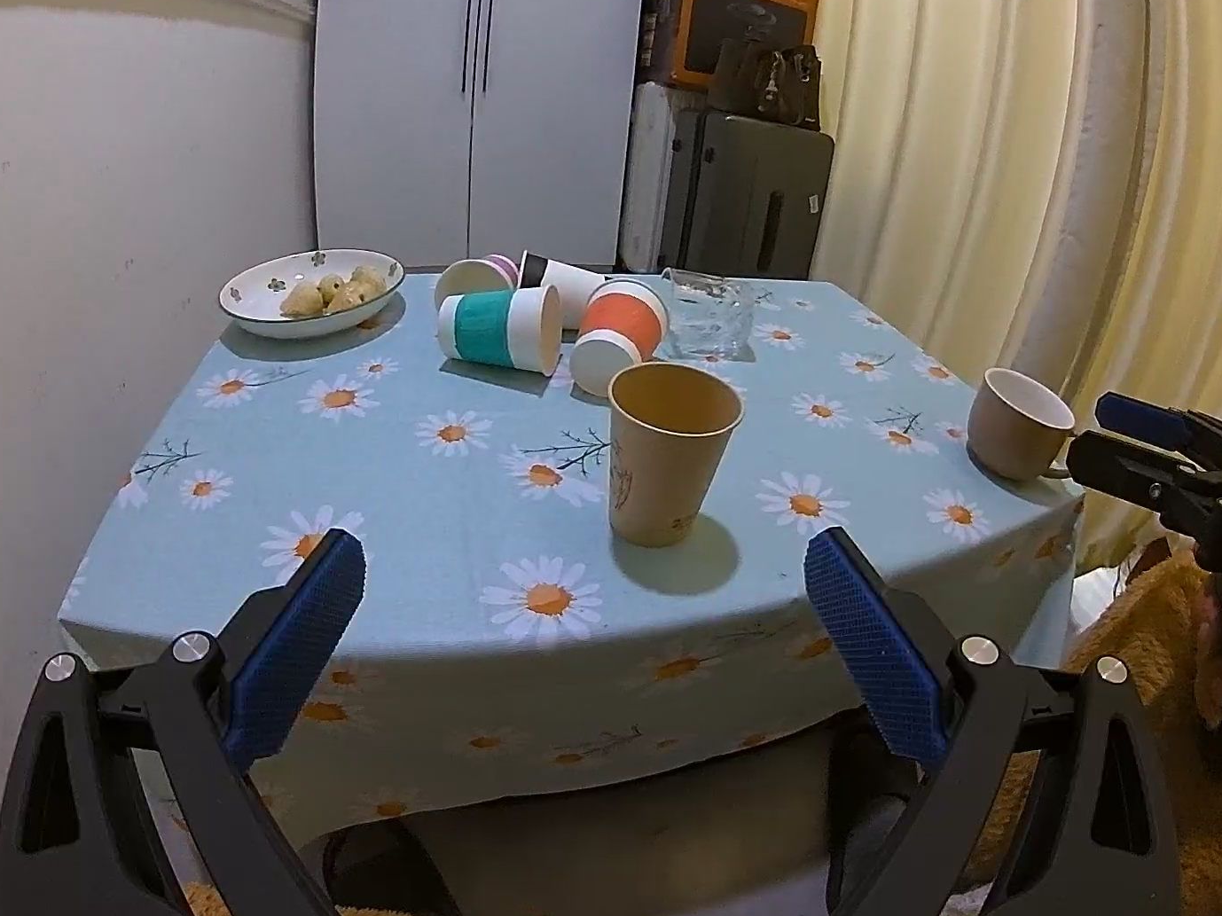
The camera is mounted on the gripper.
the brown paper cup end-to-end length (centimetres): 10.2
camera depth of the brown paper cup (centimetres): 26.1
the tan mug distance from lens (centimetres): 34.1
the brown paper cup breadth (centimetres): 5.8
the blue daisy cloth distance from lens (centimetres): 32.0
